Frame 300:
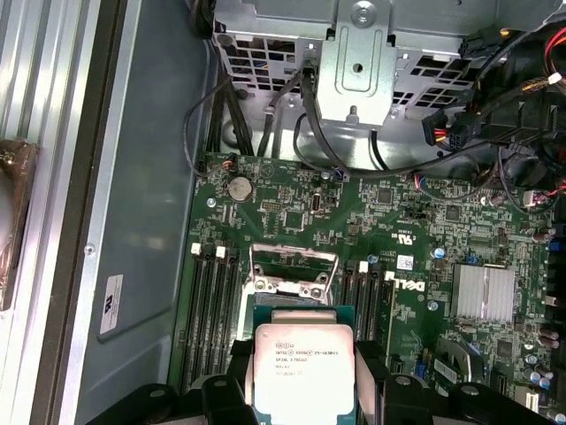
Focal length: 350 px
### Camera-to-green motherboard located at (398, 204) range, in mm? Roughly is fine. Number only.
296

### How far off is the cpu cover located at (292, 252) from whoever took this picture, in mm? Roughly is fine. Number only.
295

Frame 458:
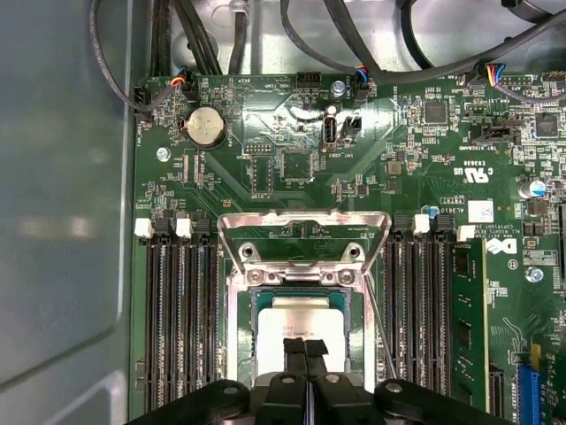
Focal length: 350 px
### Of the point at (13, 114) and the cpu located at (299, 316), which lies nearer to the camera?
point at (13, 114)

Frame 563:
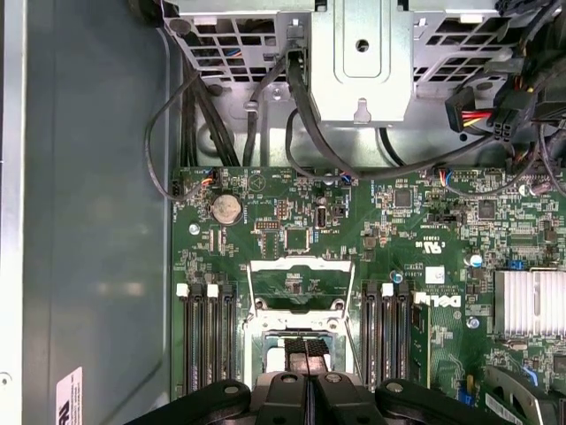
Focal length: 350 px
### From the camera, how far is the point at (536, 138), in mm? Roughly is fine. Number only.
231

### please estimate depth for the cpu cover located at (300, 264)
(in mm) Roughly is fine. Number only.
246

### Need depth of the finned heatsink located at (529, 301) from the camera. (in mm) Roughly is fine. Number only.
230

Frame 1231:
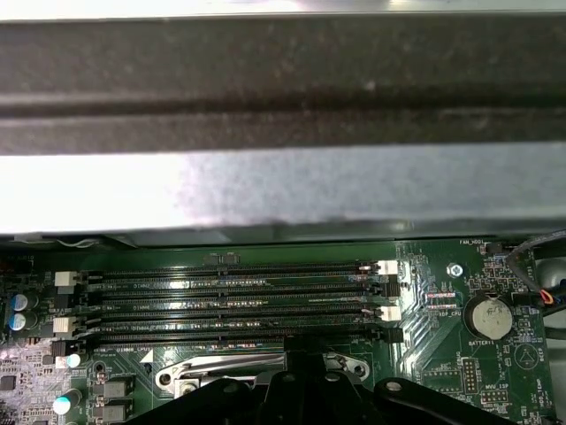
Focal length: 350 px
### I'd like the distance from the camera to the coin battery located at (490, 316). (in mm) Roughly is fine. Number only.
170

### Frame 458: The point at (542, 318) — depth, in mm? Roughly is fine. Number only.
178

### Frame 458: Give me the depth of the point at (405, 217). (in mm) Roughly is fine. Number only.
176

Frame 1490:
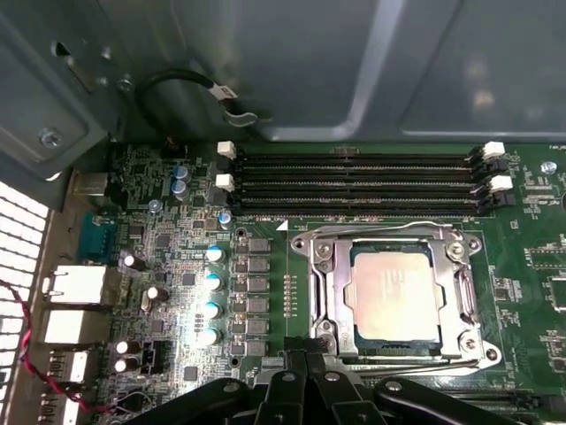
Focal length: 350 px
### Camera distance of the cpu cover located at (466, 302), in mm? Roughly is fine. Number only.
174

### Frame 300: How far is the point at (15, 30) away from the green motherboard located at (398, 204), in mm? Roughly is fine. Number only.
410

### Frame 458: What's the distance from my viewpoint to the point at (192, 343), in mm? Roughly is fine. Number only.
182

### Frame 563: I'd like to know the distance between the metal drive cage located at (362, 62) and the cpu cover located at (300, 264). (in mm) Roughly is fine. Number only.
136

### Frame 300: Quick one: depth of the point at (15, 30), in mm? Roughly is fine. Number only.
348

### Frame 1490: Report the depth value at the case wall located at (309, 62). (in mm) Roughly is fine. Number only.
157

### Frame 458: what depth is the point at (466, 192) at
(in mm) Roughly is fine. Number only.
183

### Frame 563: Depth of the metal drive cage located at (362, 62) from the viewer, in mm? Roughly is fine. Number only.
164

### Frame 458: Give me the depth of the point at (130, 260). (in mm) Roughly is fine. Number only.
185

